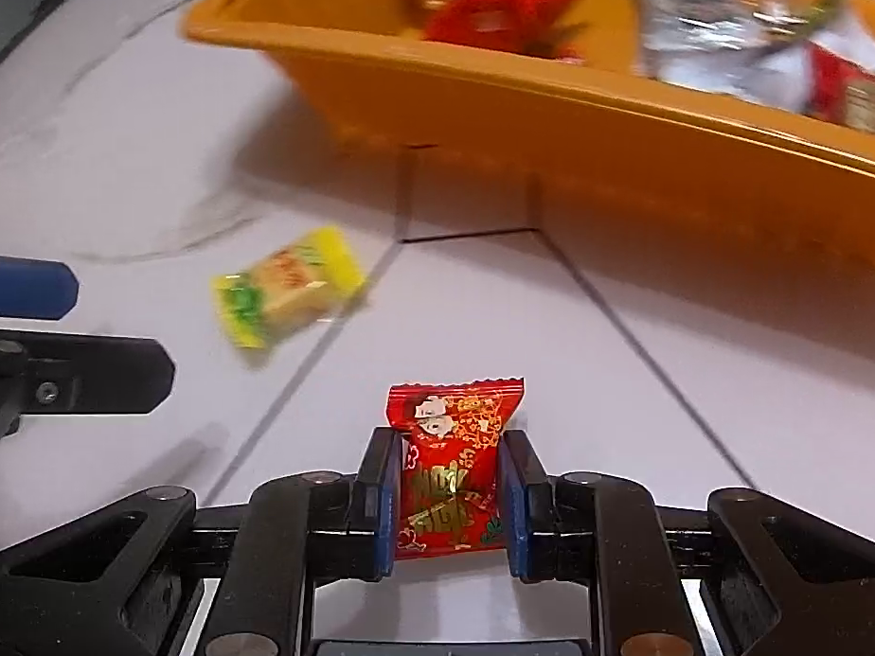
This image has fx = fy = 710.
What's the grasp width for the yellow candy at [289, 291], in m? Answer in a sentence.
The estimated width of the yellow candy at [289, 291] is 0.026 meters.
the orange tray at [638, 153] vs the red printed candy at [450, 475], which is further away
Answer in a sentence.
Of the orange tray at [638, 153] and the red printed candy at [450, 475], the more distant from the viewpoint is the orange tray.
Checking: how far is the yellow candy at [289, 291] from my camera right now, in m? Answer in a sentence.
From the viewpoint of this photo, the yellow candy at [289, 291] is 0.213 meters away.
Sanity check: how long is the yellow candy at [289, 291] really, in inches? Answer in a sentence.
Measured end to end, the yellow candy at [289, 291] is approximately 1.9 inches.
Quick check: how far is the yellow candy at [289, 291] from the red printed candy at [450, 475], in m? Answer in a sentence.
The segment joining the yellow candy at [289, 291] and the red printed candy at [450, 475] has a length of 0.096 meters.
